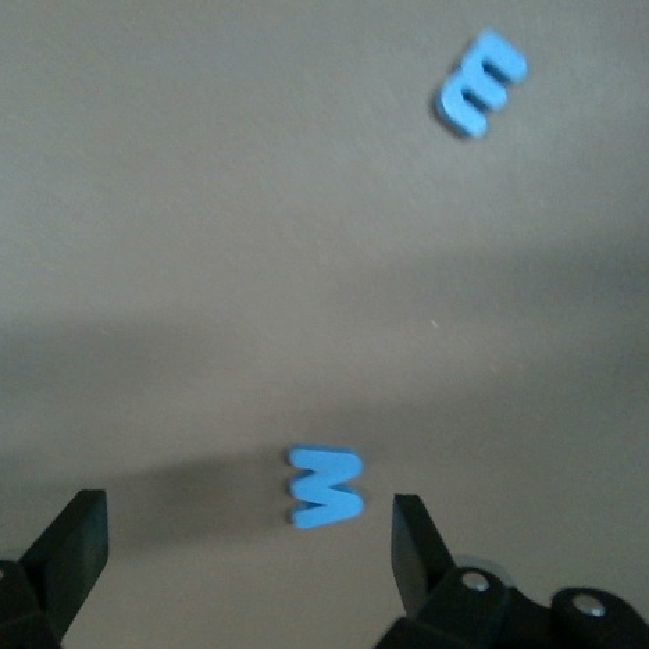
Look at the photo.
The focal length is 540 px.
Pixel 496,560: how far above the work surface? Its height is 0.0 cm.
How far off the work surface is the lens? It's 23.3 cm up.
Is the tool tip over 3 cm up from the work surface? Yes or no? Yes.
